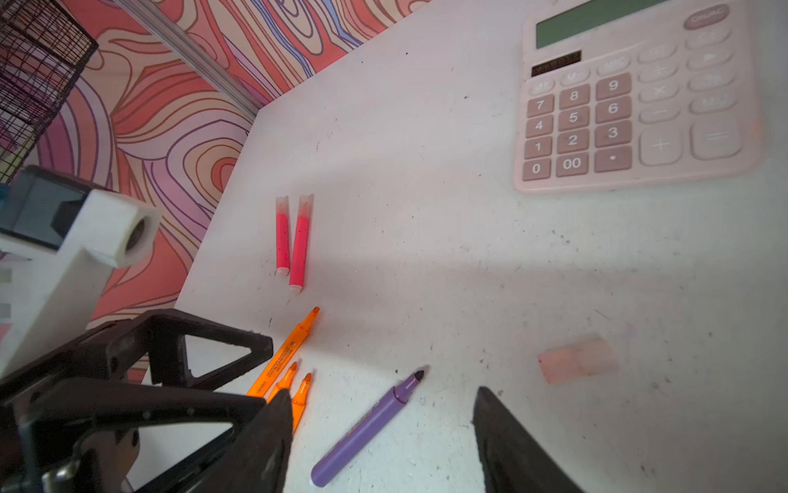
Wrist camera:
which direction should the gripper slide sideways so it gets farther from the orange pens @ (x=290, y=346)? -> right
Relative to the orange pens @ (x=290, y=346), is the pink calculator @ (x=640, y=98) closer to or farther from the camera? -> closer
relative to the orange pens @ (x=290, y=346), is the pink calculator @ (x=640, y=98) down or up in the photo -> up
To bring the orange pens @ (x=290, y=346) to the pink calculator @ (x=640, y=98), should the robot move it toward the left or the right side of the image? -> right
